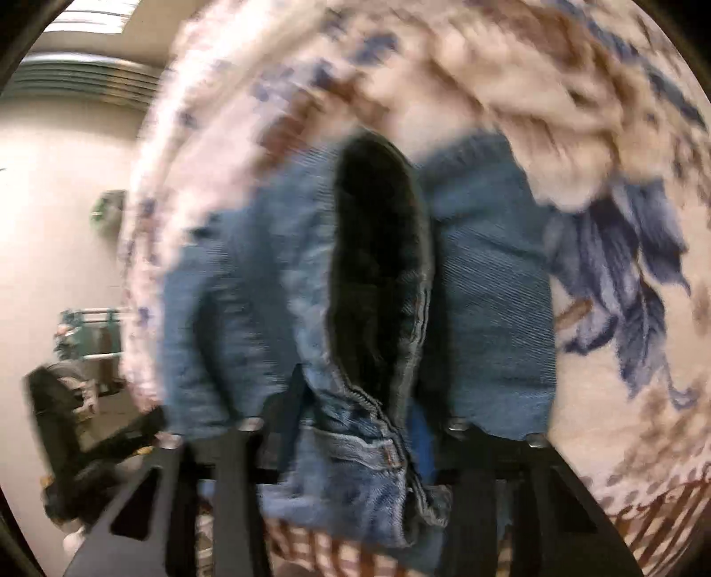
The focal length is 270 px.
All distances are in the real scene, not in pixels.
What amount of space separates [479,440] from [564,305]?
0.082 metres

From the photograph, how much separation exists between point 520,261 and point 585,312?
0.045m

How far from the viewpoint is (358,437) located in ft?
0.310

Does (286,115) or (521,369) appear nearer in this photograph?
(521,369)

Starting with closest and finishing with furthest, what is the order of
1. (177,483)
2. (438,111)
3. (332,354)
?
(177,483)
(332,354)
(438,111)

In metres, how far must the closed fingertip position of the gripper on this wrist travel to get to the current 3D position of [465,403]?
0.053

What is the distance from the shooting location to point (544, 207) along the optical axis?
104 millimetres

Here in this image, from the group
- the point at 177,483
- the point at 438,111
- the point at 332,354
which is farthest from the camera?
the point at 438,111

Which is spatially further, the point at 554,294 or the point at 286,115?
the point at 286,115

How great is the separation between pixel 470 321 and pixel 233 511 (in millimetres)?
106

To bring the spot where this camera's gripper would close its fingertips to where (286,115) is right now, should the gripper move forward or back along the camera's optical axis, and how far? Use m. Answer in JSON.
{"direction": "forward", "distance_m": 0.064}

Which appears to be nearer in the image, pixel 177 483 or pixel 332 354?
pixel 177 483

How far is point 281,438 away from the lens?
2.71 inches

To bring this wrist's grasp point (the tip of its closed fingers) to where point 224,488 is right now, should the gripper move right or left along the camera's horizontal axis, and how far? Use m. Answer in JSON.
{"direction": "left", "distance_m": 0.031}

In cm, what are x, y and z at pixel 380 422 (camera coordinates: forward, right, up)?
(9.0, 1.0, -4.4)

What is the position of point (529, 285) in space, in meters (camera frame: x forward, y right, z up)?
(0.098, 0.074, 0.006)

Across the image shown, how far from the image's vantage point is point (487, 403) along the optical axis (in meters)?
0.103

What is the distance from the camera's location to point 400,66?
141mm

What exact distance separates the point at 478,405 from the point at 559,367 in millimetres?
46

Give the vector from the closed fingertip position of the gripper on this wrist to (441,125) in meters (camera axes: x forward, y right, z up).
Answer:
(0.003, 0.051, 0.139)

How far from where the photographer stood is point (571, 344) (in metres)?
0.098

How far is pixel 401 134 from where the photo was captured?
0.478 feet

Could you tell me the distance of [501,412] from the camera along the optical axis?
10.0 centimetres

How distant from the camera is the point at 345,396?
0.089 metres

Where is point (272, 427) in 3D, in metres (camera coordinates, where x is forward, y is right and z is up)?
(0.073, -0.024, -0.038)

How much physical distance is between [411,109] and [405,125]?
0.013 metres

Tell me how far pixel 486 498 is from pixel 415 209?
0.093 m
